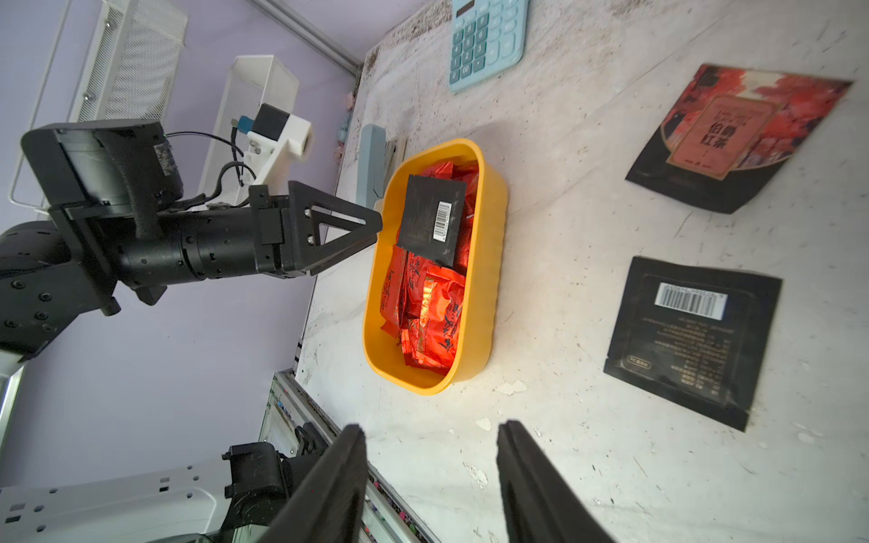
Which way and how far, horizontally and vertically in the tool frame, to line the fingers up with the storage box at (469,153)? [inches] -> right: 1.6 inches and up: 1.6 inches
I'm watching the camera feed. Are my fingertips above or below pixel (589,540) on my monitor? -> above
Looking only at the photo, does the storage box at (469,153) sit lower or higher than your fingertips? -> higher
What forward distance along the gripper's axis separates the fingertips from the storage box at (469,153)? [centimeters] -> 28.0 centimeters
